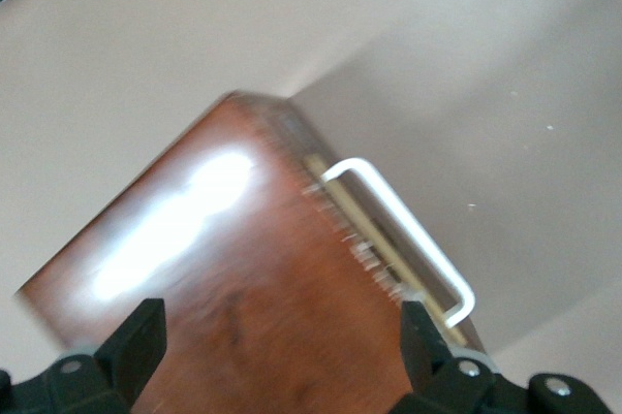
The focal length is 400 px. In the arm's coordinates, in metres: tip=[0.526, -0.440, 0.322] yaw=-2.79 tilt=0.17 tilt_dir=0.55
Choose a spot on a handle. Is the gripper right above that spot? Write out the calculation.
Handle: at (361, 166)
Spot straight below the gripper: (322, 238)
Offset right in the picture ~ 0.024 m
Offset up in the picture ~ 0.045 m
Picture right, in the arm's axes = (cos(yaw), sin(yaw)) = (cos(-2.79), sin(-2.79)) = (-0.939, -0.344)
Picture up, in the arm's axes = (-sin(yaw), cos(yaw)) = (0.344, -0.939)
Move = offset right * picture right + offset up * picture up = 0.024 * (-0.939, -0.344) + 0.045 * (0.344, -0.939) = (-0.007, -0.051) m
New position = tip + move = (0.526, -0.440) + (-0.007, -0.051) = (0.519, -0.491) m
Length of the move = sqrt((-0.007)**2 + (-0.051)**2) = 0.051 m
Lined up (within 0.02 m)? 0.051 >= 0.02, so no
